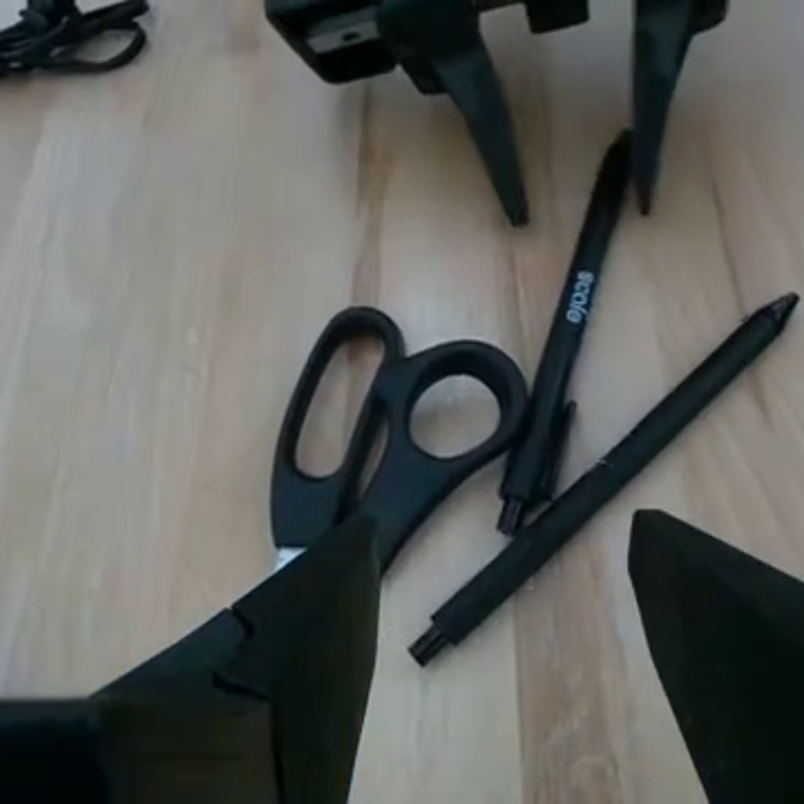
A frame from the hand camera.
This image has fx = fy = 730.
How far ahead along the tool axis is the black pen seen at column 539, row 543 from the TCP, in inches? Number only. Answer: 2.7
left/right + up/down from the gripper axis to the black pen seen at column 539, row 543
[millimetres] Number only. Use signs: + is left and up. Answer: -17, -41
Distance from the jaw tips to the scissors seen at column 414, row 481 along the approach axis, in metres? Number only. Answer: 0.082
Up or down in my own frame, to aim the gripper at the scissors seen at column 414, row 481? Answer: down
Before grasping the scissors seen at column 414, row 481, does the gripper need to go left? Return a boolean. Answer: true
